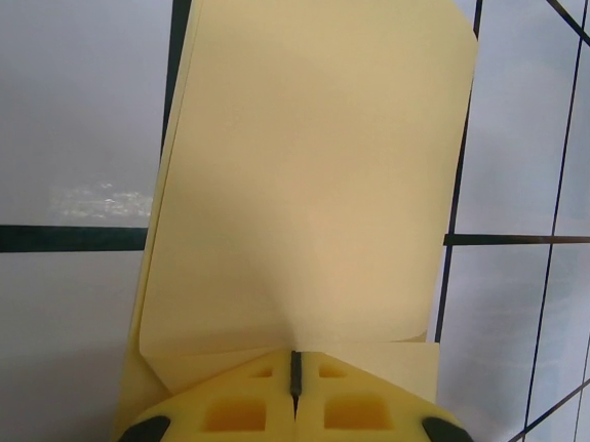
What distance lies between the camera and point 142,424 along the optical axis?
0.202 ft

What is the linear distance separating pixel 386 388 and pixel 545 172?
158 mm

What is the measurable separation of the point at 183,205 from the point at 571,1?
20.4 centimetres

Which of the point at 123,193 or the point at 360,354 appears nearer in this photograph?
the point at 123,193

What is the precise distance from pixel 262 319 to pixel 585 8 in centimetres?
21.8

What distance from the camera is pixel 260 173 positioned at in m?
0.084

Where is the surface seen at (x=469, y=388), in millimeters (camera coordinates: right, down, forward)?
(69, 67, 161)

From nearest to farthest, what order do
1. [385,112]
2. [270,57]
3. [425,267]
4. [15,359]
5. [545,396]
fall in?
[15,359], [270,57], [385,112], [425,267], [545,396]

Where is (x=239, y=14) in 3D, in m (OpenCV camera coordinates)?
(-0.011, -0.039, 0.077)

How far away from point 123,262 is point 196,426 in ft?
0.095

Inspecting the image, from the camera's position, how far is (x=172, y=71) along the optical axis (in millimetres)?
70

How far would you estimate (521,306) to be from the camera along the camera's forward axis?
18.6cm

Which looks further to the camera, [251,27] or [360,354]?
[360,354]

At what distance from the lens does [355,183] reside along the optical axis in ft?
0.338

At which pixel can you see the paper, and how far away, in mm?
(312, 160), 93 mm

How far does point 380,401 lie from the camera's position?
6.9 cm

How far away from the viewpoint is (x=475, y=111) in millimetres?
139

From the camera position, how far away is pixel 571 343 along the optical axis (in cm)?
24.6
